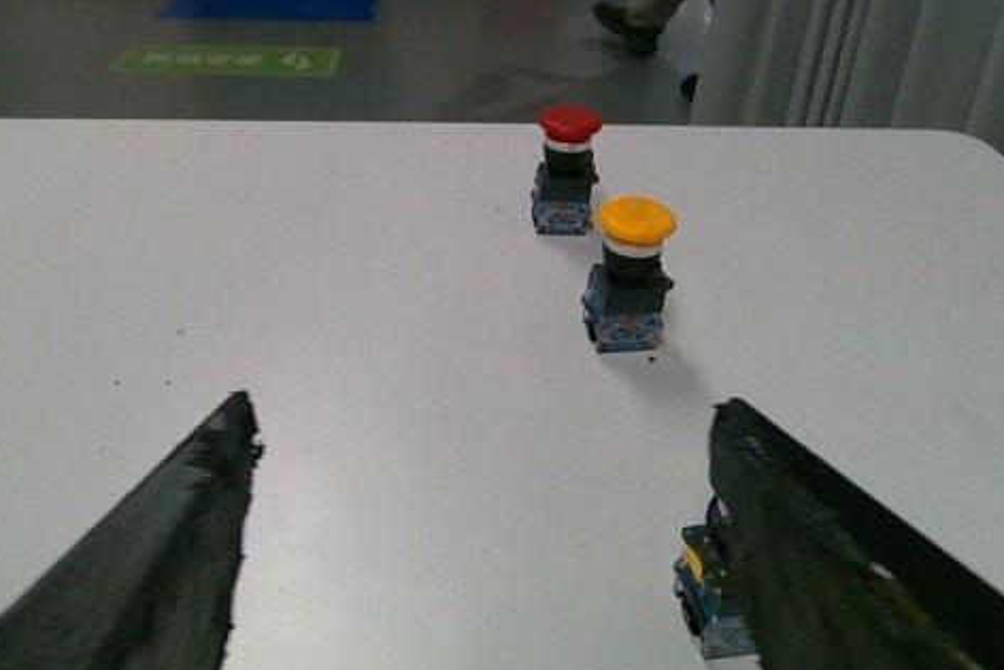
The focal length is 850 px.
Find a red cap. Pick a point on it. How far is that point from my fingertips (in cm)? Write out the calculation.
Where the fingertips would meet: pixel (466, 423), depth ~ 10.0 cm
Red cap: pixel (571, 124), depth ~ 50.8 cm
Ahead = object depth - fingertip depth = 50.8 - 10.0 = 40.8 cm
Right of the fingertips ~ 9.4 cm
Down from the fingertips ~ -8.8 cm
Distance = sqrt(ahead**2 + right**2 + down**2) = sqrt(40.8**2 + 9.4**2 + (-8.8)**2) = 42.8 cm
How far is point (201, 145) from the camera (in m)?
0.65
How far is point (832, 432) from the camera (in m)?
0.39
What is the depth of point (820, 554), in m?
0.08
